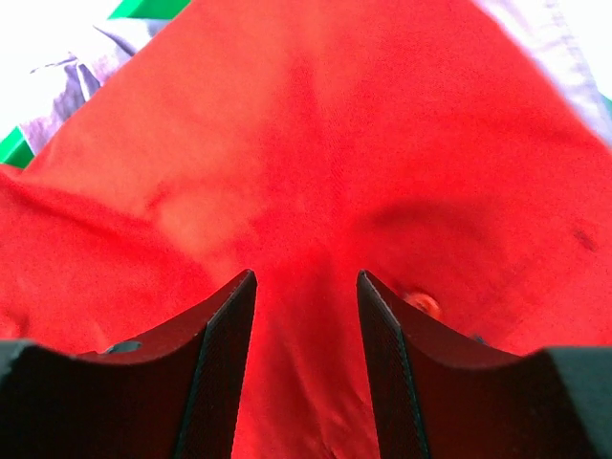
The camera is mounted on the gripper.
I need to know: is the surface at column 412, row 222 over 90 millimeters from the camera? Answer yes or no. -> yes
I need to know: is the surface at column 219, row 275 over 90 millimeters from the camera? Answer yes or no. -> yes
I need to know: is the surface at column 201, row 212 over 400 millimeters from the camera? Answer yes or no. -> no
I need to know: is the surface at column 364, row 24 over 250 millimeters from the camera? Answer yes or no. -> no
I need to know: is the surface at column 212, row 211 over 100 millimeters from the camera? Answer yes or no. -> yes
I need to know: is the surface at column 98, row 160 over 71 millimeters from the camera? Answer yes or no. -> yes
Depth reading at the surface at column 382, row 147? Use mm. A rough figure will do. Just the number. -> 158
